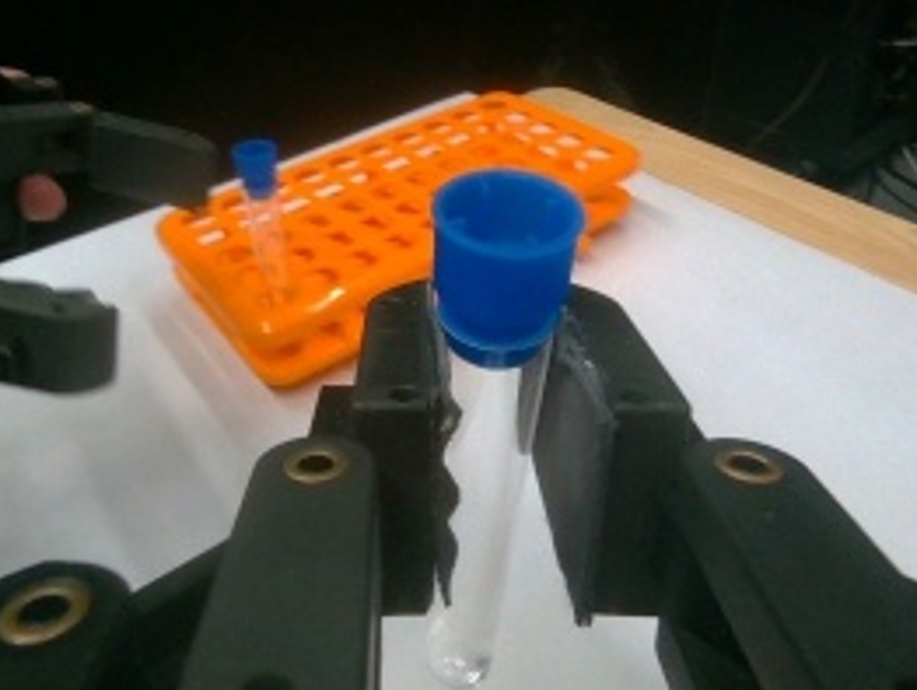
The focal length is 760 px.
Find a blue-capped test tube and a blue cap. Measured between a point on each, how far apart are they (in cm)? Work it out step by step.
Blue-capped test tube: pixel (257, 152), depth ≈ 29.7 cm
Blue cap: pixel (509, 215), depth ≈ 7.1 cm
Difference across the image ≈ 8.6 cm
Depth difference = 29.7 - 7.1 = 22.6 cm
Straight-line distance = √(difference across the image² + depth difference²) = √(8.6² + 22.6²) = 24.2 cm
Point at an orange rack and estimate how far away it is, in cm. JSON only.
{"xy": [358, 190], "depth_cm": 40.6}
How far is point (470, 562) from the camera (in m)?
0.10
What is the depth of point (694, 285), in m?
0.40
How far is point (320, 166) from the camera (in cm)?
43.1
